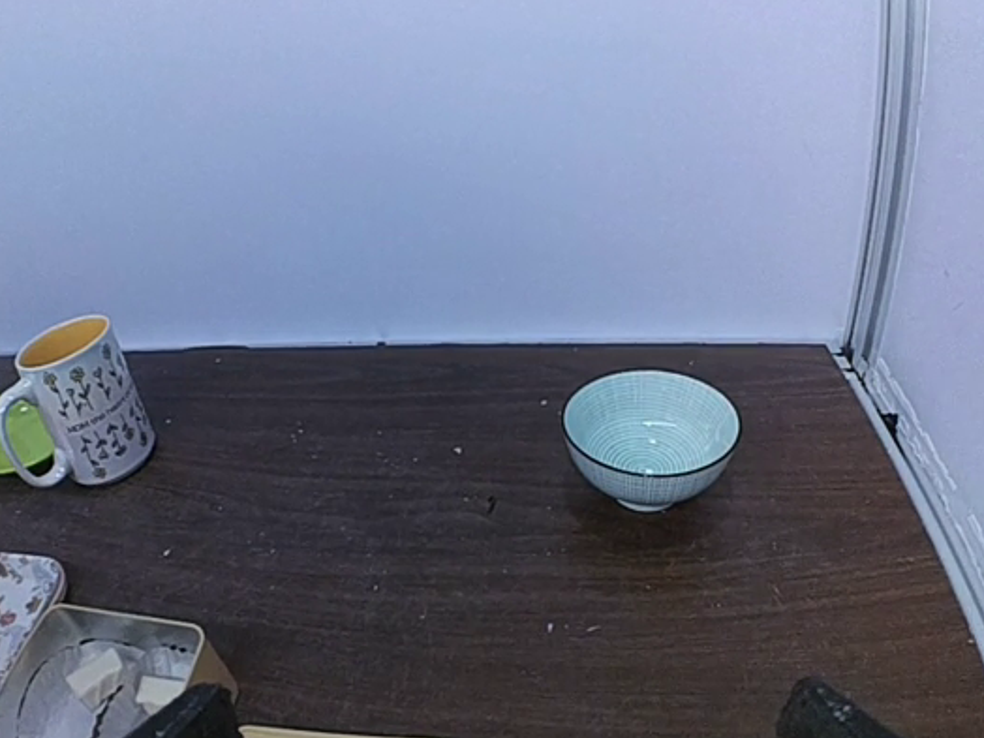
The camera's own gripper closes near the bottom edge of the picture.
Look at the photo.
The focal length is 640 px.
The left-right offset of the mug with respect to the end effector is 31.6 cm to the left.
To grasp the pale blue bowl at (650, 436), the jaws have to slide right.
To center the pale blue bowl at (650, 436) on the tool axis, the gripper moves 10.2 cm to the right and 11.3 cm down.
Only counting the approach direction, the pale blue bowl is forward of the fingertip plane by 31.1 cm.
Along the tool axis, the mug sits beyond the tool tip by 31.0 cm.
